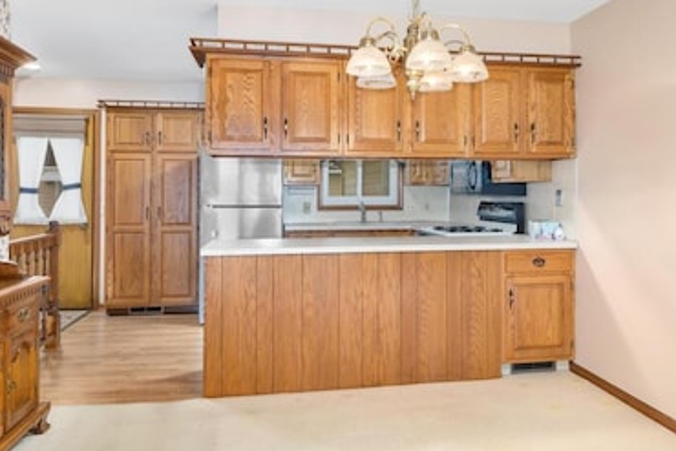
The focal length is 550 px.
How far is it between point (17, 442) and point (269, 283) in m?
1.48

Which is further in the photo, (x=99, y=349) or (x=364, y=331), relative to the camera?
(x=99, y=349)

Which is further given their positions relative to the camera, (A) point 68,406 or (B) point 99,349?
(B) point 99,349

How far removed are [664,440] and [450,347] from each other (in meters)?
1.28

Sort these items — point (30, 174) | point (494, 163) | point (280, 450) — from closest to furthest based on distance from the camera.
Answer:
point (280, 450) → point (494, 163) → point (30, 174)

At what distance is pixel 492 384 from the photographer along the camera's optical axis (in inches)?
141

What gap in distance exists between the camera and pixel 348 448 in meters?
2.72

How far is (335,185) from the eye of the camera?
5.55m

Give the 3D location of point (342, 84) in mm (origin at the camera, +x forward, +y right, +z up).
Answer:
(3537, 35, 925)

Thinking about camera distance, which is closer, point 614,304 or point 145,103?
point 614,304

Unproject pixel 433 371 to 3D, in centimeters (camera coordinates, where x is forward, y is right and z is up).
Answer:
(362, 64, -95)

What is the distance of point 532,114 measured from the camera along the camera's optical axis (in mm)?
3736

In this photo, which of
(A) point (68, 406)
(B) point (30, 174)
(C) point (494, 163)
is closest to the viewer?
(A) point (68, 406)

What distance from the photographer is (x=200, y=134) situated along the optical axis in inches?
229

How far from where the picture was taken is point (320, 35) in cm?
361

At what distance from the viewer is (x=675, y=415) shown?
2887mm

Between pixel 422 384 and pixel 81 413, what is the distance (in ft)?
6.70

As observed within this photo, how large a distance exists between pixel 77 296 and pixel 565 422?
4959 mm

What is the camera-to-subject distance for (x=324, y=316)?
348 cm

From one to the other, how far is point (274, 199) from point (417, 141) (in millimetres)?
1291

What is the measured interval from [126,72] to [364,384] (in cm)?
403

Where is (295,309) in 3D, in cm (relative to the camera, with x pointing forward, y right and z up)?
(344, -26, -52)

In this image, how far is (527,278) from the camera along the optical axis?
146 inches
